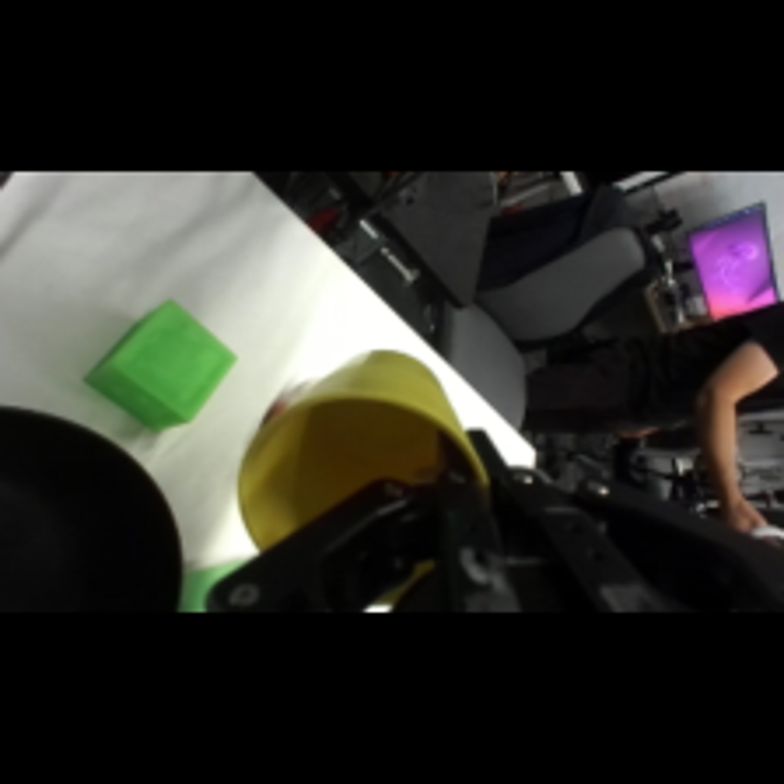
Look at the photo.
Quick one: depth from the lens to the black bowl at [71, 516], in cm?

23.6 cm

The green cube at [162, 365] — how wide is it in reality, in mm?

74 mm

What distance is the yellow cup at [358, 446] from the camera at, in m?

0.196 m

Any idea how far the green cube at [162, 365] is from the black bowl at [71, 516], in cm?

9.7 cm

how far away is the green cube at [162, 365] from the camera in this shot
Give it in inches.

9.8 in

